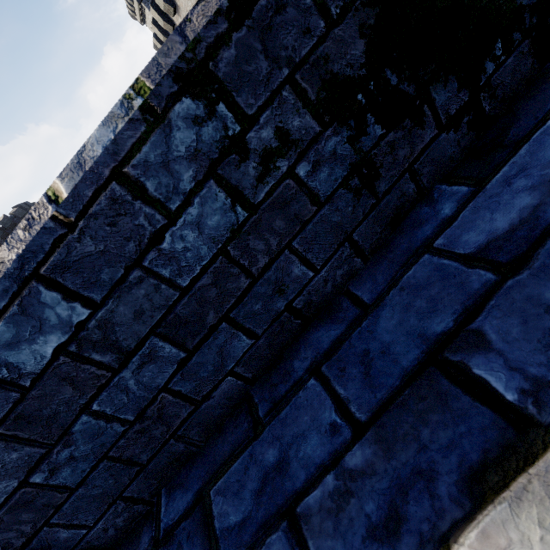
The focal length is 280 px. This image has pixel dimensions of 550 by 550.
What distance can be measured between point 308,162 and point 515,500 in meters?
1.00

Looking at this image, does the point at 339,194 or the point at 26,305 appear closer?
the point at 26,305

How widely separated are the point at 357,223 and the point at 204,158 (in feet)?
2.09

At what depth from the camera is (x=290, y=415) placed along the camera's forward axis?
1022 mm

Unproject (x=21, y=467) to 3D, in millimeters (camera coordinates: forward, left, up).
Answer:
(994, 914, -694)

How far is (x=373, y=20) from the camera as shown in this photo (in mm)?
858

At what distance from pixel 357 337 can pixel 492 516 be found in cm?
55

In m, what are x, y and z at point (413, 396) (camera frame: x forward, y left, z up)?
(0.80, -0.40, -0.35)

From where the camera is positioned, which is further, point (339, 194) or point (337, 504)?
point (339, 194)

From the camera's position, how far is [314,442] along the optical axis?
91 cm

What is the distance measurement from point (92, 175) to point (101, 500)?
4.37ft

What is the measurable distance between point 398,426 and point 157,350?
2.72ft

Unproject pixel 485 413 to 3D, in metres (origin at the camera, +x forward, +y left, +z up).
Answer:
(0.67, -0.52, -0.34)

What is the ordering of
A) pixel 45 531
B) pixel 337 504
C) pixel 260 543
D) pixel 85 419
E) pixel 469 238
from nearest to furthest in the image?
1. pixel 337 504
2. pixel 260 543
3. pixel 469 238
4. pixel 85 419
5. pixel 45 531

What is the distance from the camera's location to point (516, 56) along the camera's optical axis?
3.58 feet

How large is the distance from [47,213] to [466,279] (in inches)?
48.8

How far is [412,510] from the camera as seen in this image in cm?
67

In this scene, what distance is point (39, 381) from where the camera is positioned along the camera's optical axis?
0.90 m

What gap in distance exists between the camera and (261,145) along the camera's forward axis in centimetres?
88

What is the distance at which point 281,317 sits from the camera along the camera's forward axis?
1.16 m

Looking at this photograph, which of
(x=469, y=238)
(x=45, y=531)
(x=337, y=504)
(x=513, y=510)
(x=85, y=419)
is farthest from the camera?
(x=45, y=531)

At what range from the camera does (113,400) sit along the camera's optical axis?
3.36ft

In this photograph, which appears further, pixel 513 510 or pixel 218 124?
pixel 218 124
